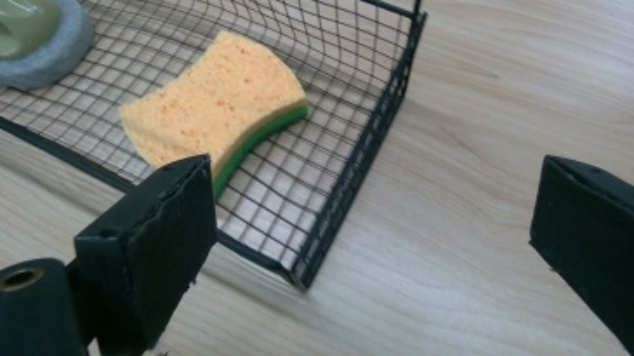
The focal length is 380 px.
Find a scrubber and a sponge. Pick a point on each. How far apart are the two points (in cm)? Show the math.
Scrubber: at (32, 25), depth ~ 25.2 cm
Sponge: at (233, 99), depth ~ 22.6 cm
Difference across the image ~ 15.3 cm
Depth difference = 25.2 - 22.6 = 2.6 cm
Distance = sqrt(difference across the image**2 + depth difference**2) = sqrt(15.3**2 + 2.6**2) = 15.5 cm
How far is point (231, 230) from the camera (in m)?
0.221
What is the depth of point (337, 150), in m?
0.242
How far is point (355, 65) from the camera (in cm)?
27.3
